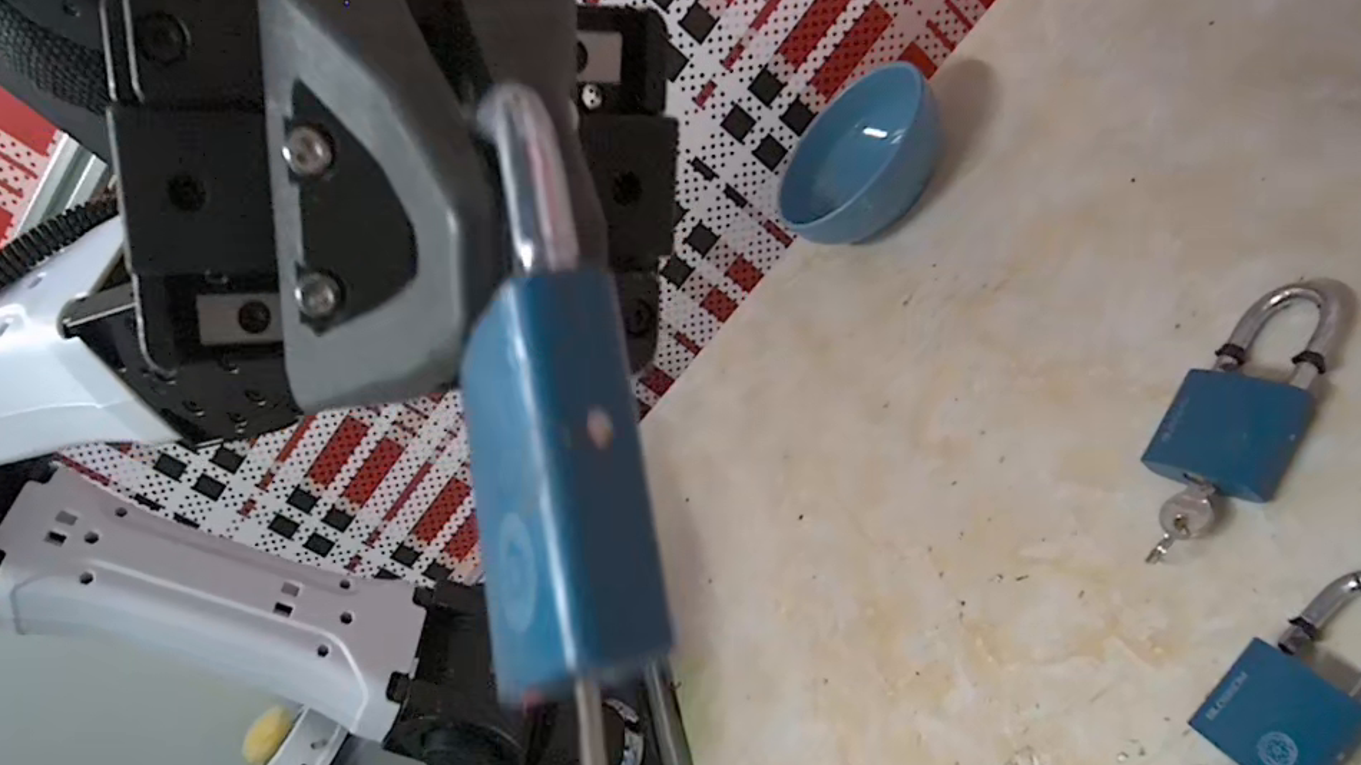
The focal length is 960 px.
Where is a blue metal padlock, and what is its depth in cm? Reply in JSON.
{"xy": [566, 525], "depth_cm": 8.2}
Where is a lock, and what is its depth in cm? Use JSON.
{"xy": [1235, 423], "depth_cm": 34.4}
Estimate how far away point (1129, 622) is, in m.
0.356
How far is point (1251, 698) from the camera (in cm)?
29.8
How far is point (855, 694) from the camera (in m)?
0.444
